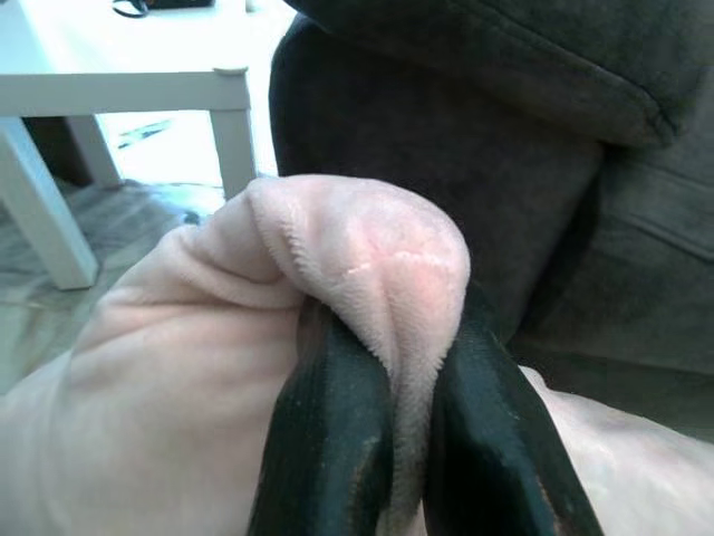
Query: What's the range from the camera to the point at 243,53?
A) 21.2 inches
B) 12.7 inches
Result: A
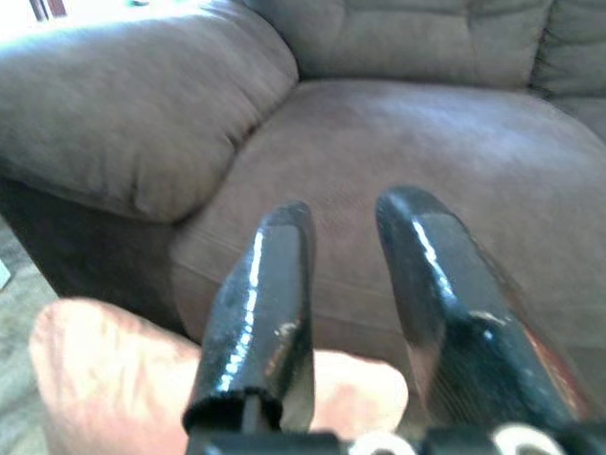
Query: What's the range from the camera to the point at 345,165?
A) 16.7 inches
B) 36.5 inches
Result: A
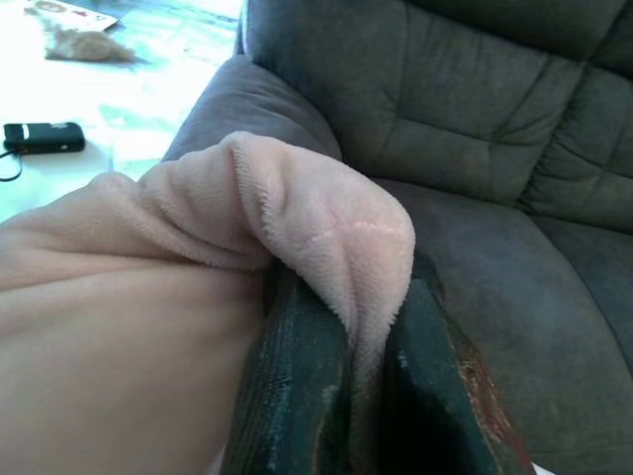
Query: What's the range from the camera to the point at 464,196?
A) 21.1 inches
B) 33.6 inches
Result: B
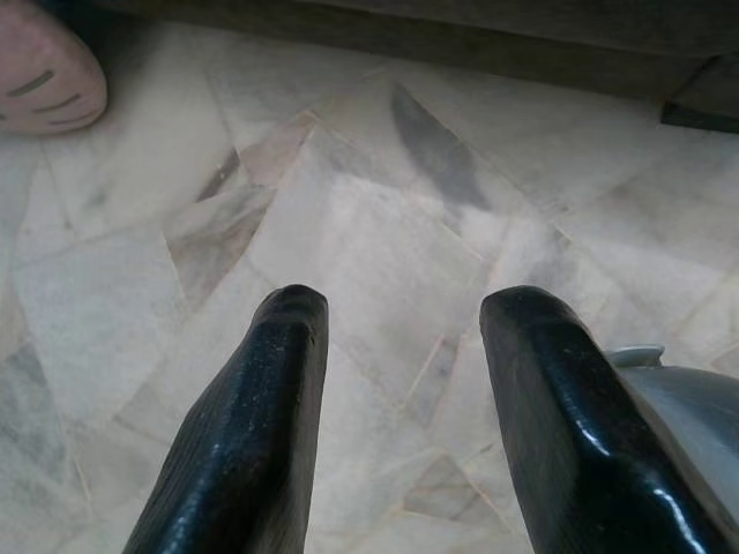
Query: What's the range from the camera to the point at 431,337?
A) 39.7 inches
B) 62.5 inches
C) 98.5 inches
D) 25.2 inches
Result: D
